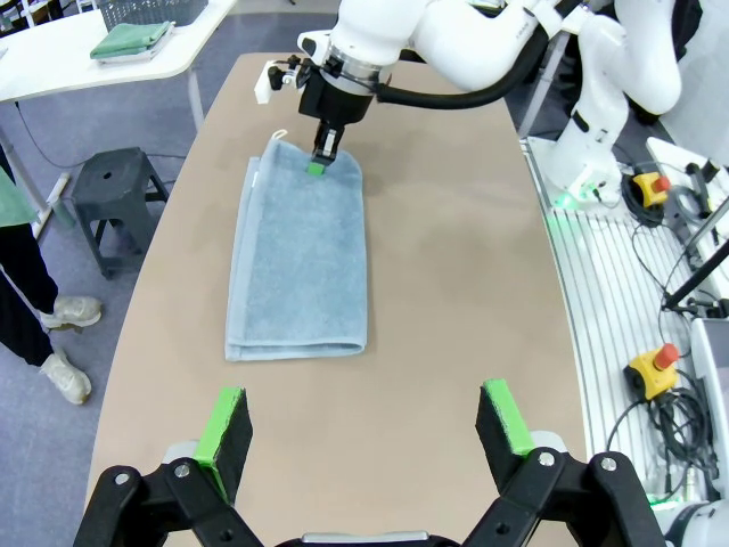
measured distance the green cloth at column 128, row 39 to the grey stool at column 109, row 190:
56.8 centimetres
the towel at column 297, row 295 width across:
17.8 centimetres
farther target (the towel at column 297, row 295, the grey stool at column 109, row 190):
the grey stool
